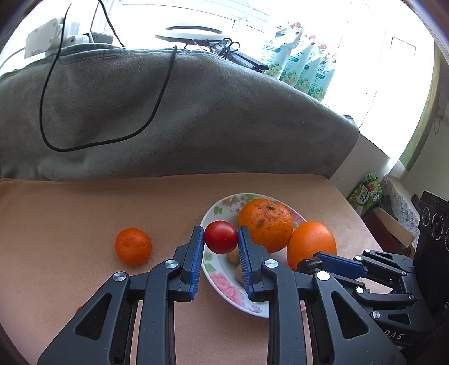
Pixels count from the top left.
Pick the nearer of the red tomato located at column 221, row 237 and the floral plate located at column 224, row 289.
the red tomato
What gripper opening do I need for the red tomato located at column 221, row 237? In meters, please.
around 0.023 meters
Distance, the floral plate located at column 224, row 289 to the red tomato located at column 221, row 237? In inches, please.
around 2.9 inches
